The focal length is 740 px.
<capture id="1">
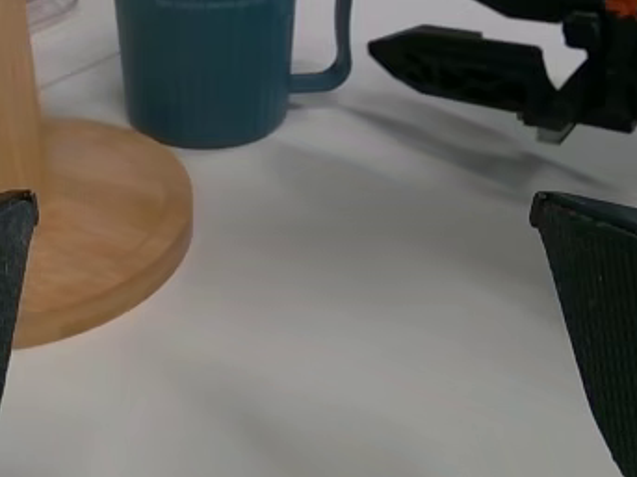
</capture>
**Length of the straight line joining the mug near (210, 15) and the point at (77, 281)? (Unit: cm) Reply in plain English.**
Around 11.6 cm, point to point.

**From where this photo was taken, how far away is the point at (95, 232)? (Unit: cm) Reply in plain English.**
About 23.6 cm.

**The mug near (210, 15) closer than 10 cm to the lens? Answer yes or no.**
no

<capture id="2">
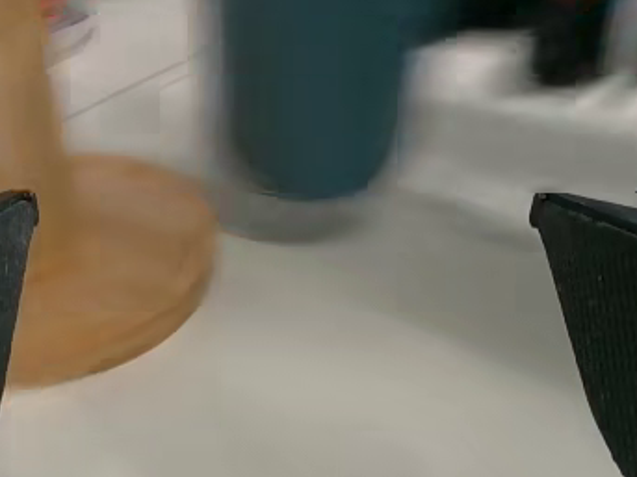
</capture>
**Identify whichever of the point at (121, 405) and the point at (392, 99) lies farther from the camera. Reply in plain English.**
The point at (392, 99) is the farther one.

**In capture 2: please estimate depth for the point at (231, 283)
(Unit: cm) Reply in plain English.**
26.1 cm.

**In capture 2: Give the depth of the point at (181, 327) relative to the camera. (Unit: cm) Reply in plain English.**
Approximately 24.2 cm.

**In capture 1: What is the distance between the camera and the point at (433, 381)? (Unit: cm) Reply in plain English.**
Looks like 21.1 cm.

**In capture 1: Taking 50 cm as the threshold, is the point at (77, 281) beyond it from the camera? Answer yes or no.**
no

